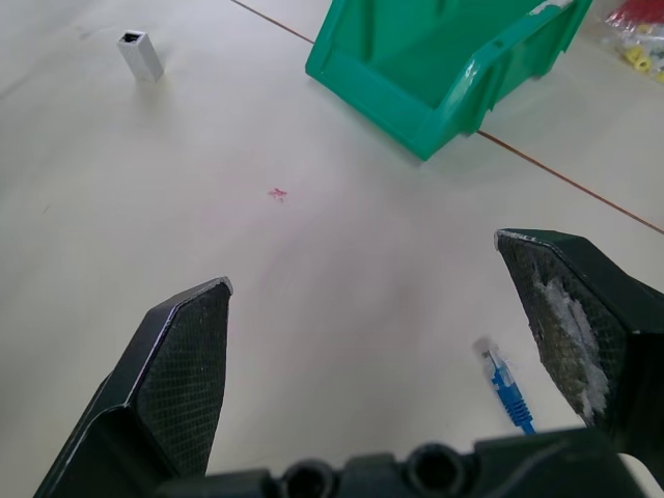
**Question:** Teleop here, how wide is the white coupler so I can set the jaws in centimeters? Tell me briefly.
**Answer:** 2.4 cm or so.

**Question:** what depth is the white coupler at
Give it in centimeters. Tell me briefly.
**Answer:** The white coupler sits about 30.5 cm away.

